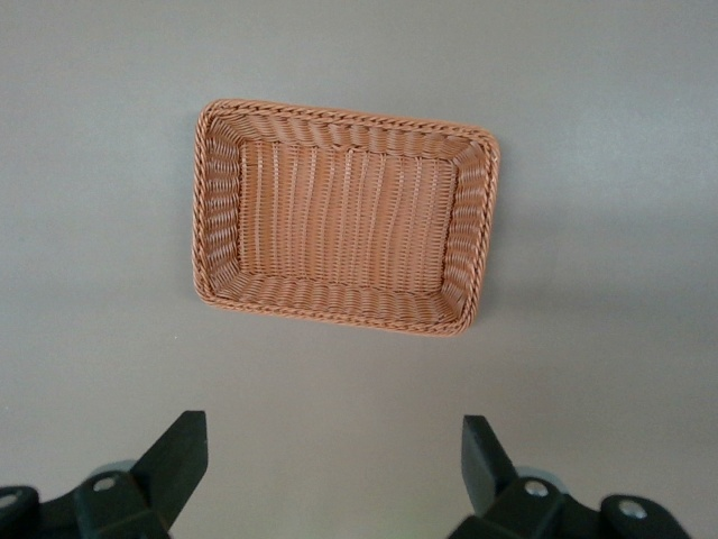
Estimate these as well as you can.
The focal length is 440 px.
- Is it the case that pixel (263, 336) is closer to the camera than pixel (655, 518)?
A. No
B. Yes
- A.
- Need to know if pixel (200, 209) is further from the camera than pixel (81, 515).
A. No
B. Yes
- B.
- For this photo, is pixel (276, 352) or pixel (403, 322) closer to the camera?
A. pixel (403, 322)
B. pixel (276, 352)
- A.
- Depth to pixel (383, 454), please.
A. 45.2 inches
B. 24.9 inches
C. 82.0 inches
D. 13.7 inches
- B.
